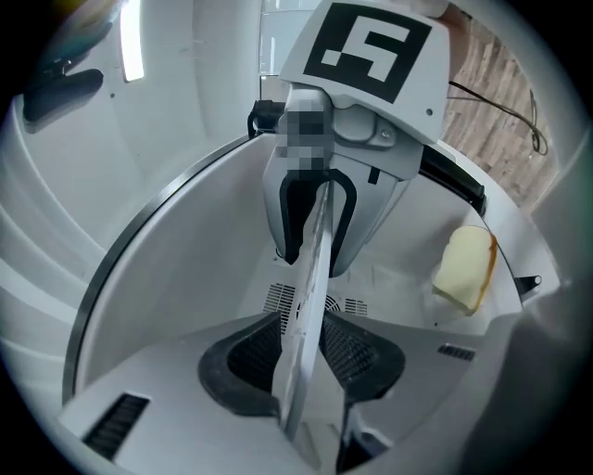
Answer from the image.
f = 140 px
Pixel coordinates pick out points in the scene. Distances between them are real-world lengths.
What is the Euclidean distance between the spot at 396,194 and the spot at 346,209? About 6.7 inches
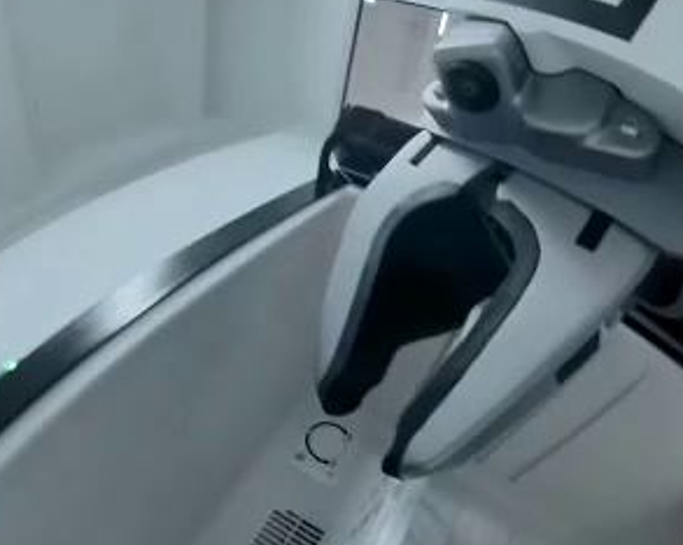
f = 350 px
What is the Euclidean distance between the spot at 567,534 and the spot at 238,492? About 12.7 inches
